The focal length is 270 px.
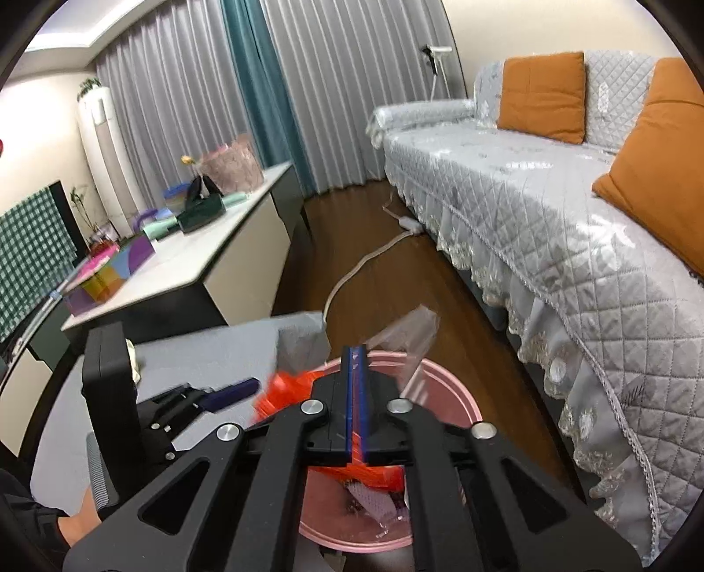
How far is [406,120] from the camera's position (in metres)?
1.353

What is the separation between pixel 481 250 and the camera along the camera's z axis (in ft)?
1.773

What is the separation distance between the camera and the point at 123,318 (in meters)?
0.391

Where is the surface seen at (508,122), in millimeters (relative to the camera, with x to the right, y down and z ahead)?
(696, -737, 882)

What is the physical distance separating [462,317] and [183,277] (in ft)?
2.256

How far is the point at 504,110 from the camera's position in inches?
34.81

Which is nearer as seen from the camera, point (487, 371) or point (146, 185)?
point (487, 371)

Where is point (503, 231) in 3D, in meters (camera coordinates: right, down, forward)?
(0.273, -0.104, 0.427)

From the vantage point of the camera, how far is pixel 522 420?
1.414 feet

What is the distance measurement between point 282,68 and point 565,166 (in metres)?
2.022

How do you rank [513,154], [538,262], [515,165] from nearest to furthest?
[538,262] < [515,165] < [513,154]

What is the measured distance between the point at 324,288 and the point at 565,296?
821mm

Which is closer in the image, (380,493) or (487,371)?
(380,493)

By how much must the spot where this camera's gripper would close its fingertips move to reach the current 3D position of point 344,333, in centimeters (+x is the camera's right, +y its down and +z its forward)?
(-2.2, 9.3, 66.1)

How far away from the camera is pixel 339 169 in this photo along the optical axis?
80.09 inches

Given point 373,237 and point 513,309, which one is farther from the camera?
point 373,237

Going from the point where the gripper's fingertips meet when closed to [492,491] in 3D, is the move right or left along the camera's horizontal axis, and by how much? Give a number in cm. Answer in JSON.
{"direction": "right", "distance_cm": 3.2}

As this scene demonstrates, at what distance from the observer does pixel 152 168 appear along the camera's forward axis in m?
1.745

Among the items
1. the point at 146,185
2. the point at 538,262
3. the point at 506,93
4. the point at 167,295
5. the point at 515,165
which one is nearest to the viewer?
the point at 538,262

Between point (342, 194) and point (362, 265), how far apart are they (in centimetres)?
112.3

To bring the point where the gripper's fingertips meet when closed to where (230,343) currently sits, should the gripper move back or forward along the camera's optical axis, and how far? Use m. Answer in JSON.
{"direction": "forward", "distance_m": 0.247}

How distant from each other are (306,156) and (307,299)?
1466 mm

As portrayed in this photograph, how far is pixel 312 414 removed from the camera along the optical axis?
0.075 m

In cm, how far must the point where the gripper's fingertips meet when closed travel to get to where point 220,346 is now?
32.2

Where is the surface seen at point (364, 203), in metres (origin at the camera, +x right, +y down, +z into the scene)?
(0.080, -0.564, 1.712)

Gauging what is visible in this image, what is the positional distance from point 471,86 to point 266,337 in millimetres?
2227

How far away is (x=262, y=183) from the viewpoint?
2.954ft
